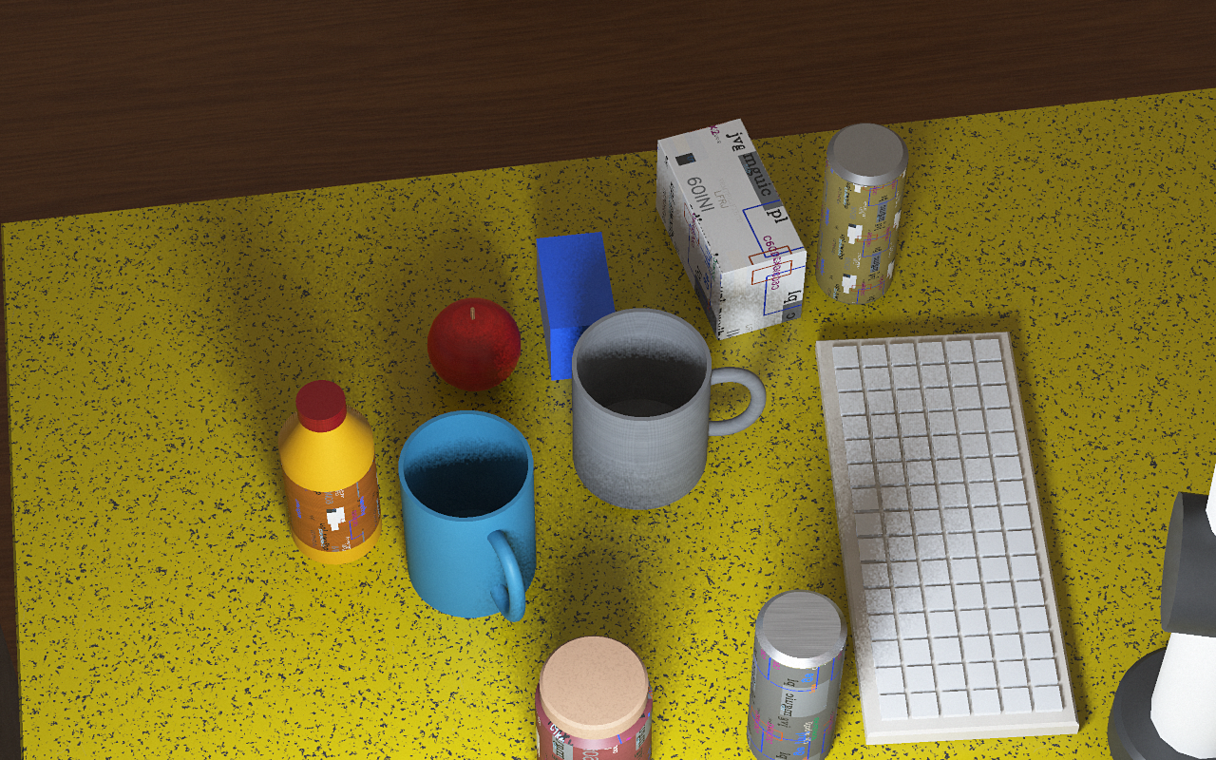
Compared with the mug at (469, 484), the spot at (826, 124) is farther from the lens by 1.31 m.
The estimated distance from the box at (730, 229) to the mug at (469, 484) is 0.25 m.
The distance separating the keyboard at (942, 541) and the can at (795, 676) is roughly 0.22 m.
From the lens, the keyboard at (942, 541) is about 1.89 m away.
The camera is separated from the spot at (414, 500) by 1.79 m.
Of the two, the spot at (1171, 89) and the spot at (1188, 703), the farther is the spot at (1171, 89).
